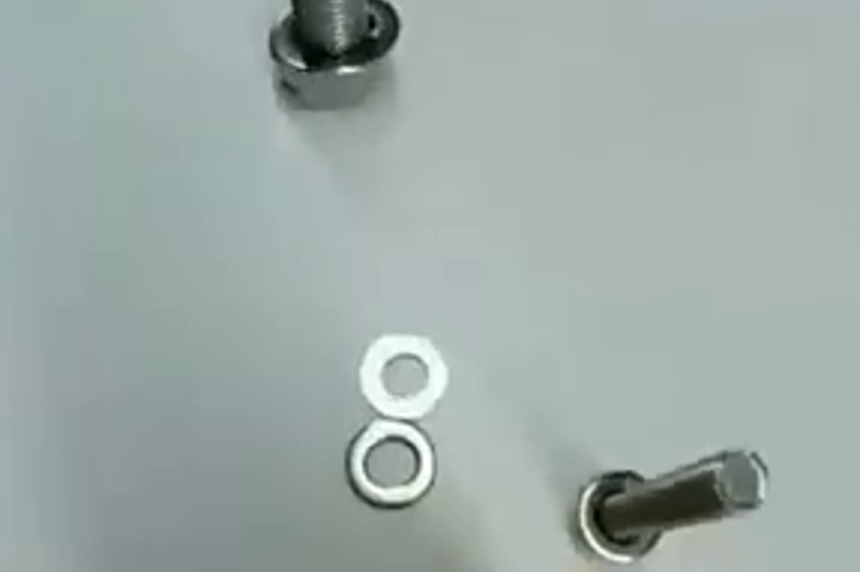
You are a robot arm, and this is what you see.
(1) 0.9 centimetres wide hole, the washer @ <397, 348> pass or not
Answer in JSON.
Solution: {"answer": false}
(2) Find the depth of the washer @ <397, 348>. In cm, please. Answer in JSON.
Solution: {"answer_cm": 14.3}
